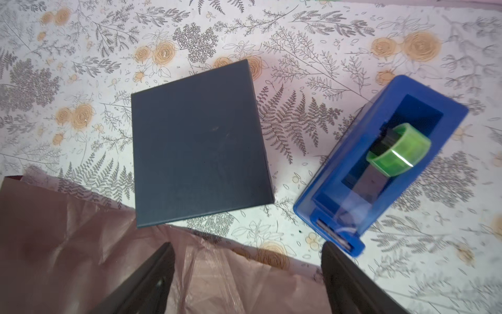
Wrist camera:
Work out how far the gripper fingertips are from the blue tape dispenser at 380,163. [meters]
Roughly 0.127 meters.

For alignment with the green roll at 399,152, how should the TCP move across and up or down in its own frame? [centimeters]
Shift 11.7 centimeters right and 2.7 centimeters up.

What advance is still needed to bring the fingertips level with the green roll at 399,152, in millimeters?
The green roll at 399,152: 57 millimeters.

